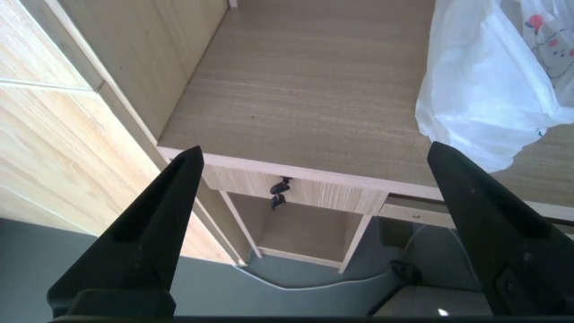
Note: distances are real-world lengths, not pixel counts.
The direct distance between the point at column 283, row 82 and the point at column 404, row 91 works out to 7 inches.
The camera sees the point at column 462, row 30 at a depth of 13 inches.
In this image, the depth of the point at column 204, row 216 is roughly 24 inches.
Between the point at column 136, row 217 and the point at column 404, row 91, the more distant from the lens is the point at column 404, row 91.
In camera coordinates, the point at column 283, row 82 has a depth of 18 inches.
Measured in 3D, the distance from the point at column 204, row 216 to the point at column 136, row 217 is 21 inches.
